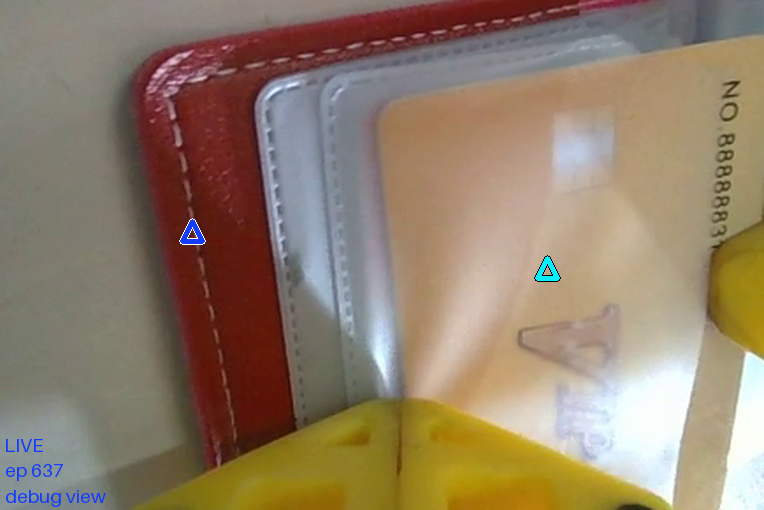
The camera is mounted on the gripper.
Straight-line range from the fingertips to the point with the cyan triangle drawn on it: 3 cm.
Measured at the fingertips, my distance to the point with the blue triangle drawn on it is 4 cm.
